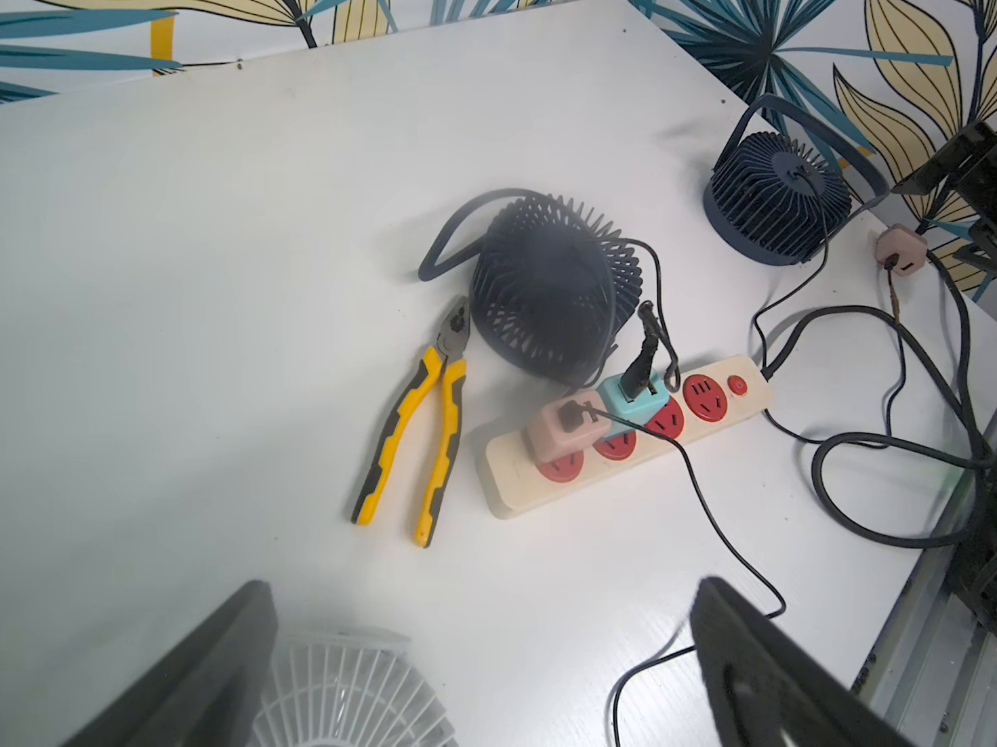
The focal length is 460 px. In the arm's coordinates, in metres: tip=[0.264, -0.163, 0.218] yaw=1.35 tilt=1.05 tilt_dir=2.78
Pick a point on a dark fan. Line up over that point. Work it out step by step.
Dark fan: at (557, 274)
Going straight down, the gripper lands at: (399, 630)
Gap right in the image ≈ 0.089 m
Gap up in the image ≈ 0.209 m
Image right, in the arm's axes = (cos(yaw), sin(yaw)) = (cos(1.35), sin(1.35)) = (0.219, 0.976)
Image up, in the arm's axes = (-sin(yaw), cos(yaw)) = (-0.976, 0.219)
Move = gap right · image right + gap up · image up = 0.089 · (0.219, 0.976) + 0.209 · (-0.976, 0.219) = (-0.184, 0.133) m
Target = tip + move = (0.264, -0.163) + (-0.184, 0.133) = (0.080, -0.030) m
Distance to move = √((-0.184)² + 0.133²) = 0.227 m
Lined up before the move (within 0.02 m)? 0.227 ≥ 0.02, so no
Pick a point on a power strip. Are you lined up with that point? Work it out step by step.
Power strip: at (724, 393)
Going straight down, the gripper lands at: (399, 630)
Gap right in the image ≈ 0.236 m
Gap up in the image ≈ 0.149 m
Image right, in the arm's axes = (cos(yaw), sin(yaw)) = (cos(1.35), sin(1.35)) = (0.219, 0.976)
Image up, in the arm's axes = (-sin(yaw), cos(yaw)) = (-0.976, 0.219)
Move = gap right · image right + gap up · image up = 0.236 · (0.219, 0.976) + 0.149 · (-0.976, 0.219) = (-0.094, 0.263) m
Target = tip + move = (0.264, -0.163) + (-0.094, 0.263) = (0.170, 0.100) m
Distance to move = √((-0.094)² + 0.263²) = 0.279 m
Lined up (within 0.02 m)? 0.279 ≥ 0.02, so no
